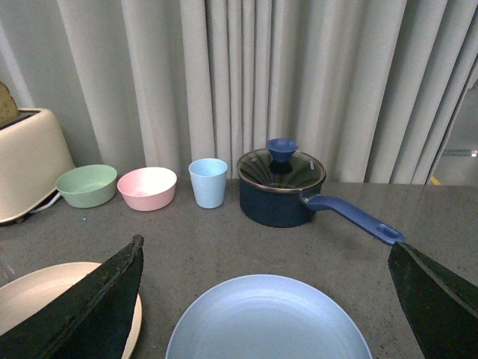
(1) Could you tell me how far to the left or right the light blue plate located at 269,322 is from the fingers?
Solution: Roughly 2.9cm right for the light blue plate located at 269,322.
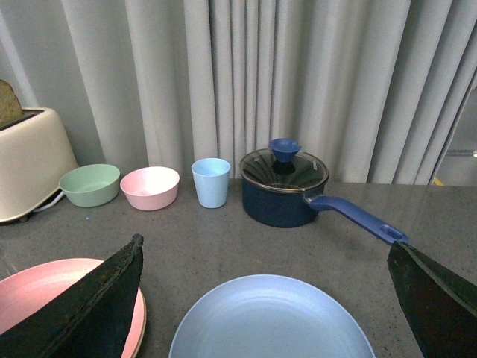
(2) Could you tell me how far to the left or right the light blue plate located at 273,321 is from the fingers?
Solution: Roughly 3.5cm right for the light blue plate located at 273,321.
